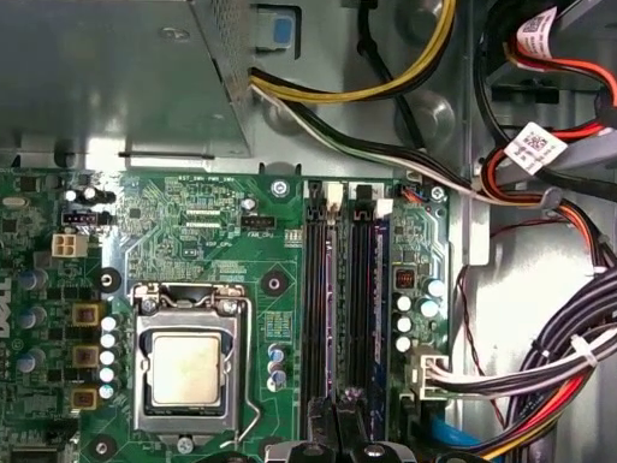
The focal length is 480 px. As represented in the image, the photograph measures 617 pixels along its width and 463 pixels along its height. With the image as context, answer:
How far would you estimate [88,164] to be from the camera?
0.725 ft

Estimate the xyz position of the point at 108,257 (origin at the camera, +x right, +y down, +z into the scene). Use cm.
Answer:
(-9.0, 1.2, 21.3)

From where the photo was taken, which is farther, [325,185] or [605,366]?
[605,366]

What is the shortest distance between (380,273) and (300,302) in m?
0.04

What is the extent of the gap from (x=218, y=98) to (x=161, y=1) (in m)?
0.05

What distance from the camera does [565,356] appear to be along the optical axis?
0.566 ft

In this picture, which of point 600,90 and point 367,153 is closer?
point 600,90

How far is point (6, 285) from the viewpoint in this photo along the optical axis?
0.692 feet

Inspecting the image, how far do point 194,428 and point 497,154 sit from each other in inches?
6.87

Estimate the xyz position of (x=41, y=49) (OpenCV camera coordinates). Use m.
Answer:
(-0.056, -0.038, 0.099)

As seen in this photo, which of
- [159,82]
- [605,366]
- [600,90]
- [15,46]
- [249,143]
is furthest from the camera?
[605,366]

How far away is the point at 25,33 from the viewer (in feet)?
0.30

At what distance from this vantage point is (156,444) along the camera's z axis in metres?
0.21

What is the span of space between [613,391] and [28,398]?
0.935ft

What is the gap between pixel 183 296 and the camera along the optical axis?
213 mm

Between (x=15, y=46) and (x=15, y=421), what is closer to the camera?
(x=15, y=46)

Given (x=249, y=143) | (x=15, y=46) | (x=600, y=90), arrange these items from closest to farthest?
(x=15, y=46) → (x=600, y=90) → (x=249, y=143)

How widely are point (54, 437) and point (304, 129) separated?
18.0 cm

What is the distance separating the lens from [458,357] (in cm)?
23.4

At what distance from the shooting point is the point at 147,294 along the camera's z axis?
211 mm

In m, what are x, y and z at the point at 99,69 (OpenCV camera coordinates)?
(-0.049, -0.038, 0.110)

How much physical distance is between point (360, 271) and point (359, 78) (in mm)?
95

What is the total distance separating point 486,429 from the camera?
0.23 meters
